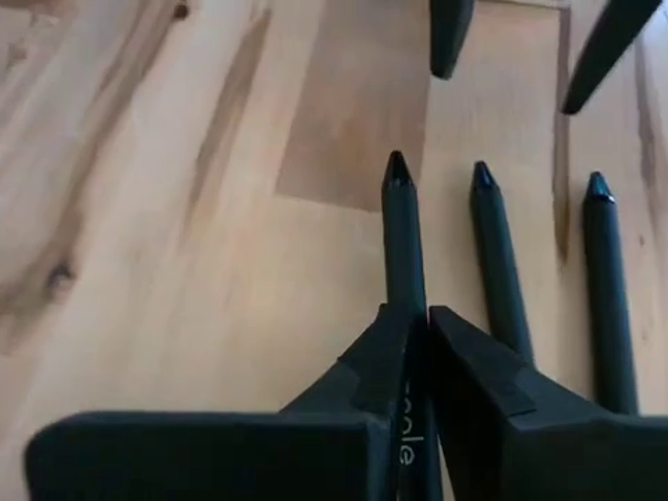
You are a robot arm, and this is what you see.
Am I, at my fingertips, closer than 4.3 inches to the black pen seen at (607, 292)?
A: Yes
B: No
A
